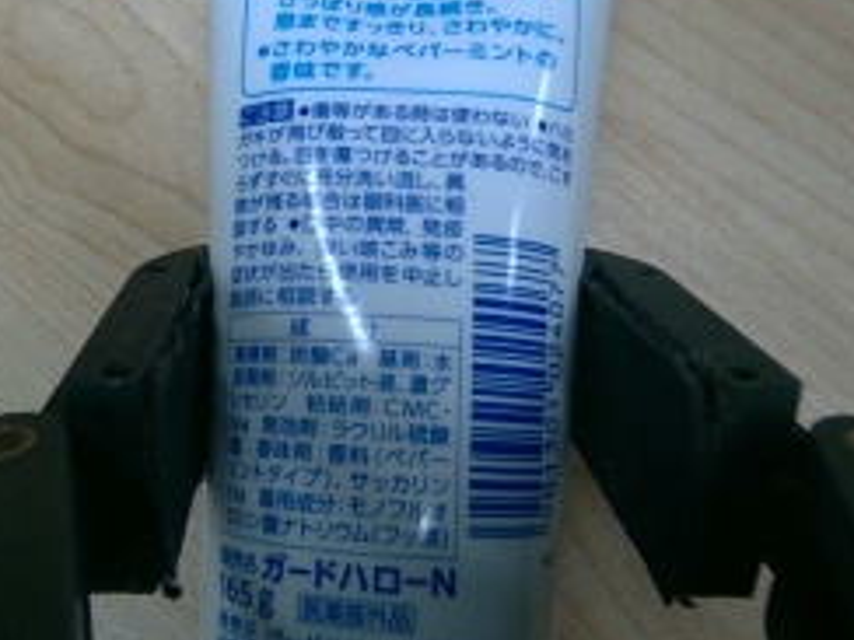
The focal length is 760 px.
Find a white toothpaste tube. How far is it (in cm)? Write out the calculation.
Position in the image: (397, 239)
Edges: (211, 255), (582, 255)
Span in the image = 582 - 211 = 371 px
Real span ≈ 3.9 cm
Distance from the camera = focal length × real span / span in the image = 760 × 3.9 / 371 = 8.0 cm
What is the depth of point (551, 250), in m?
0.08
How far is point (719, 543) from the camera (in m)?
0.07
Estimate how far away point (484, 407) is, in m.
0.07
